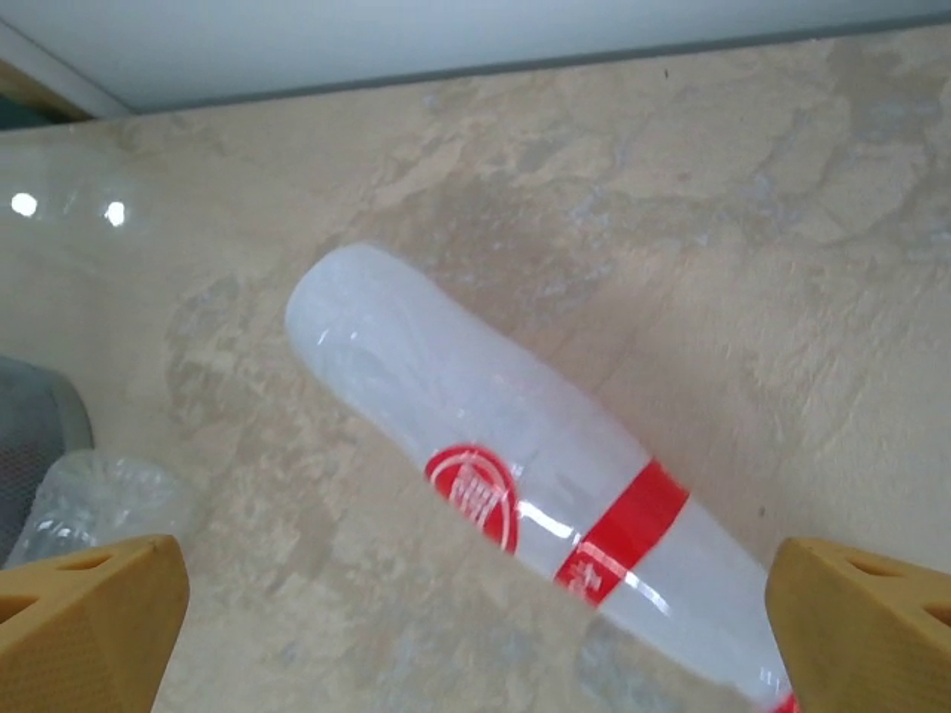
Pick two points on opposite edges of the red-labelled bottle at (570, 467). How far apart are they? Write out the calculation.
Real size ≈ 4.9 cm
Edges: (507, 552), (609, 417)
Size in pixels = √((609 − 507)² + (552 − 417)²) = 169 px
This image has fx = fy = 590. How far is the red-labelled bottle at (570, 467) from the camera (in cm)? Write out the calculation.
Distance from the camera = focal length × real size / size in pixels = 590 × 4.9 / 169 = 17.1 cm
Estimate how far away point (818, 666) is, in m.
0.08
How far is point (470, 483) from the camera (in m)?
0.17
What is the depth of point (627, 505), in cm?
15.5
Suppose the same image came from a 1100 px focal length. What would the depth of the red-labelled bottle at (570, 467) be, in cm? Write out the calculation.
Distance from the camera = focal length × real size / size in pixels = 1100 × 4.9 / 169 = 31.9 cm
